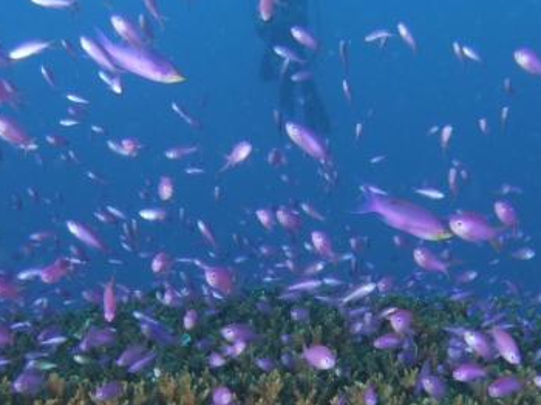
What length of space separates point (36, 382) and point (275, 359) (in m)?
1.97

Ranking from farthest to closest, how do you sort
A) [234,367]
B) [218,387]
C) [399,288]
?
1. [399,288]
2. [234,367]
3. [218,387]

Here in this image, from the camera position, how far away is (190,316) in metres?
6.27

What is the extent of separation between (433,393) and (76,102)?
7255mm

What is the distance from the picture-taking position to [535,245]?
182 ft

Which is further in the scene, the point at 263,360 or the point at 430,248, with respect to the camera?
the point at 430,248

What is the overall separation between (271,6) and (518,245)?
19.9 ft

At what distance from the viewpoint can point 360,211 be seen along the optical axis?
4.78 m

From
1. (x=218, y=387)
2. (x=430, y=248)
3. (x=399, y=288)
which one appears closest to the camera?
(x=218, y=387)

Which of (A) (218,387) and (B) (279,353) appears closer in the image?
(A) (218,387)

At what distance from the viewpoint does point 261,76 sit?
71.0 ft

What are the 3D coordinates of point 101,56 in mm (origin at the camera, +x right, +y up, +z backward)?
(-1503, 1287, -6551)

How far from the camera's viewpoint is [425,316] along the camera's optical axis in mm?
6856

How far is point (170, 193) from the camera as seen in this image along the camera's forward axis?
8897 mm

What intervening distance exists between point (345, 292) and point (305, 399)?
261 centimetres

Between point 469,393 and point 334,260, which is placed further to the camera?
point 334,260

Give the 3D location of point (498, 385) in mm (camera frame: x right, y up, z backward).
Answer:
(1614, -1295, -4705)

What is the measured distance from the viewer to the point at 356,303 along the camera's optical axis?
703 centimetres

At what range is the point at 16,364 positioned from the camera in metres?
6.19

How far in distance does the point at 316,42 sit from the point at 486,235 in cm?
423

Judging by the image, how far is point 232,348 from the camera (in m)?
5.71

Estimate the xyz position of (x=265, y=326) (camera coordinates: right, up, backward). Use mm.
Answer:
(-43, -1242, -6805)

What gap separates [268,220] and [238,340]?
3.69 m
